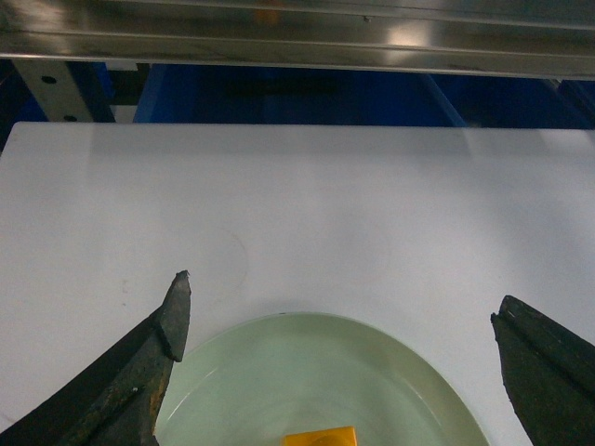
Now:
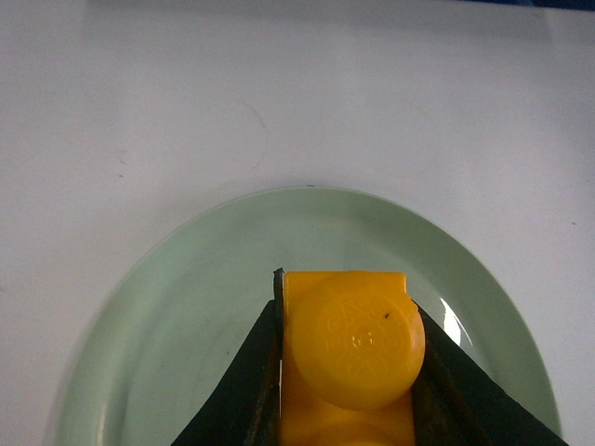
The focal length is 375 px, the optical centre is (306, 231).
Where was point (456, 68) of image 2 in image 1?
[398, 183]
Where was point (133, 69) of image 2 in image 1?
[130, 207]
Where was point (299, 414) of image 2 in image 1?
out of view
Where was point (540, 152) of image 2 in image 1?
[473, 249]
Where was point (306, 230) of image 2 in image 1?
[286, 340]
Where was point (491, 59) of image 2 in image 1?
[425, 173]
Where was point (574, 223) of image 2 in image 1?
hidden
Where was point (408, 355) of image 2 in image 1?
moved
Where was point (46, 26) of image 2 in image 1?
[56, 176]
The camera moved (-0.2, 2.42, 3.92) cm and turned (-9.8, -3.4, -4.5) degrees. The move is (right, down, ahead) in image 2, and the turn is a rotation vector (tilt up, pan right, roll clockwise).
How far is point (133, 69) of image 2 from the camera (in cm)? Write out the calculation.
Same point in image 1: (130, 207)
Lens distortion: small
Without the rotation = (130, 207) rotated by (9.8, 3.4, 4.5) degrees = (157, 130)
Disparity in y = 130 − 69 = 61 px
Pixels from centre = 130 − 231 = -101 px
Depth = (focal length × move down − pixels from centre × move ahead) / disparity = (375 × 2.42 − (-101) × 3.92) / 61 = (907.5 − (-395.92)) / 61 = 1303.42 / 61 = 21.4 cm
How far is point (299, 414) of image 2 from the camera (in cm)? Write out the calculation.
Same point in image 1: out of view, so can't triangulate
Depth ≈ 7.7 cm
